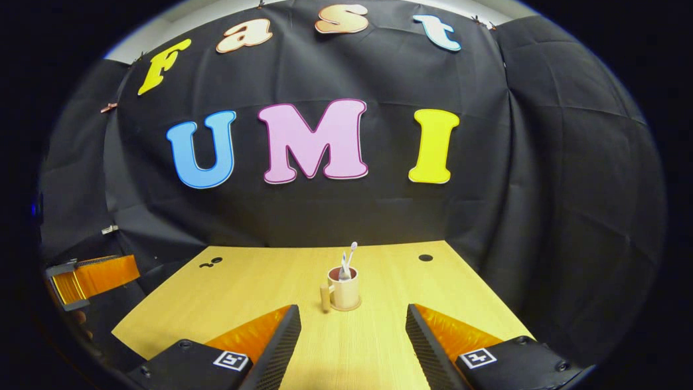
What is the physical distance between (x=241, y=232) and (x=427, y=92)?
80.0 cm

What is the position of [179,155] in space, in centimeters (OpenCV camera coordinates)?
(-54.1, -16.2, 52.7)

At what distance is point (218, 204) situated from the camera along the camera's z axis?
0.623 metres

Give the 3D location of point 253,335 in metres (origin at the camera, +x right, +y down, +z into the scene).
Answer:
(-0.053, 0.087, 0.086)

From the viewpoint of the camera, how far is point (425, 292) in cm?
46.5

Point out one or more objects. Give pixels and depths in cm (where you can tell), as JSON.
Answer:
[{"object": "coaster", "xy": [345, 306], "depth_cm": 41.7}, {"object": "toothbrush", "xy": [352, 248]}]

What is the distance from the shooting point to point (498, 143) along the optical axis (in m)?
0.586

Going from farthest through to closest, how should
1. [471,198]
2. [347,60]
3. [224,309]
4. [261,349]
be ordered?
[471,198]
[347,60]
[224,309]
[261,349]

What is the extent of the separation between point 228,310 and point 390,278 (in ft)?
1.475

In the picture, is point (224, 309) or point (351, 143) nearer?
point (224, 309)

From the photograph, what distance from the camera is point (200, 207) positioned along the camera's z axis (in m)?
0.623

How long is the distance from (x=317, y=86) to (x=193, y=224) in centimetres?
68.1

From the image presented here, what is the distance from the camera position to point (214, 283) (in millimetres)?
501

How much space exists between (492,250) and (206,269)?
1.104 m

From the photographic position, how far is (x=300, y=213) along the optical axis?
65.4 cm

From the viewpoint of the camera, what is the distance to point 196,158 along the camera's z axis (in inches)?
21.60

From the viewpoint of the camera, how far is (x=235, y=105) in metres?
0.513

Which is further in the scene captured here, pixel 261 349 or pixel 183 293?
pixel 183 293
